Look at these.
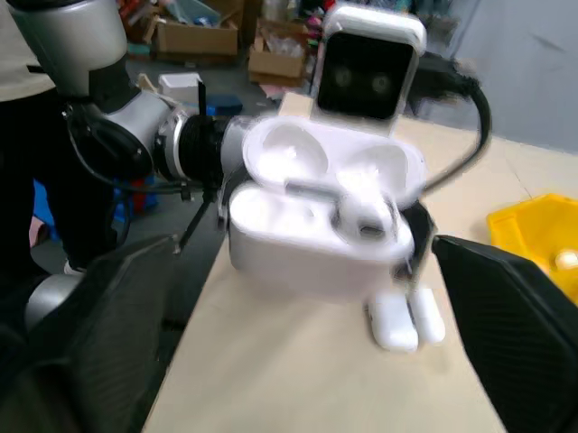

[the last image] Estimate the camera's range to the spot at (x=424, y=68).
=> Its depth is about 0.158 m.
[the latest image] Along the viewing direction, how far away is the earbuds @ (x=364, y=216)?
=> I'd say 0.098 m.
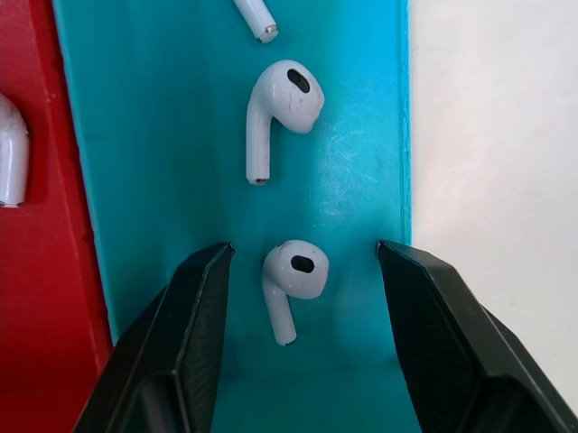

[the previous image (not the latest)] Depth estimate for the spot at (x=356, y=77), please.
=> Roughly 0.157 m.
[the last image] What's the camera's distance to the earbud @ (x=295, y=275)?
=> Around 0.096 m.
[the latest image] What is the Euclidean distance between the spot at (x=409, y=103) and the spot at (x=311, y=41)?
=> Roughly 0.033 m in a straight line.
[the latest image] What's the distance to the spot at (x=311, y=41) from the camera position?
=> About 0.095 m.
